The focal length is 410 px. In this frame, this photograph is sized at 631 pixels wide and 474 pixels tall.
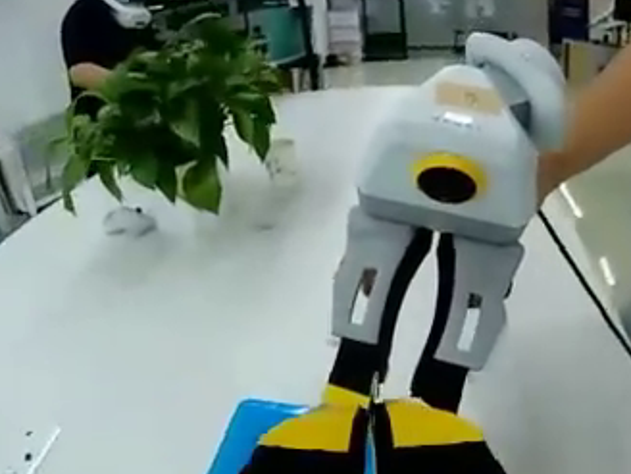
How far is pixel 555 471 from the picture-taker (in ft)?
0.769

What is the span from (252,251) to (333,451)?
1.713 ft

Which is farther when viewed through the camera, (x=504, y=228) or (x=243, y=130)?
(x=243, y=130)

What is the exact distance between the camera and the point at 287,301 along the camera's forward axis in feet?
1.582

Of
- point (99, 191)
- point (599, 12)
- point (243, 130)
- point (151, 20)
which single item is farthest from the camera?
point (599, 12)

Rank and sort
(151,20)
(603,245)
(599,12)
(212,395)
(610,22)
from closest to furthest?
(212,395)
(151,20)
(603,245)
(610,22)
(599,12)

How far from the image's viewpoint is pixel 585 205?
2037 millimetres

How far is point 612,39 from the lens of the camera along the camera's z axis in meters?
3.832

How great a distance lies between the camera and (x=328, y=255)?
0.557m

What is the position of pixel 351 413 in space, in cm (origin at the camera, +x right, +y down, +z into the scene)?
(0.9, 5.0, 10.8)

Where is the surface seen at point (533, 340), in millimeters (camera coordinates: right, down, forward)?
(217, 107, 358)

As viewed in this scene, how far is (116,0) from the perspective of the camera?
3.689 ft

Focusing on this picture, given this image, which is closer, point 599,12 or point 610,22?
point 610,22

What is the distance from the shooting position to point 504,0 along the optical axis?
16.068 ft

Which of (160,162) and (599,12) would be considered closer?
(160,162)

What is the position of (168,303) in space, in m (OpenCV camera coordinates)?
(-0.196, 0.088, 0.509)

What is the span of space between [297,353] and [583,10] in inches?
266.06

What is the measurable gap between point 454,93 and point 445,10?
639.8 cm

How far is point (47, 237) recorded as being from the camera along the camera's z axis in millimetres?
755

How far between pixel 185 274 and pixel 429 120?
0.496 m

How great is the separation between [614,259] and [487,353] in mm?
1940

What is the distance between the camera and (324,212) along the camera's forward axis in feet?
2.186

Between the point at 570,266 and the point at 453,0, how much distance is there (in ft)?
20.241
